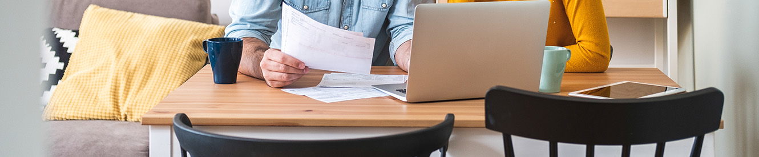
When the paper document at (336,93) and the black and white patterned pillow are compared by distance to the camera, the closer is the paper document.
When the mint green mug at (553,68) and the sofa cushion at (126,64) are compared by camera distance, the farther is the sofa cushion.
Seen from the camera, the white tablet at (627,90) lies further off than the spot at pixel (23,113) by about 3 ft.
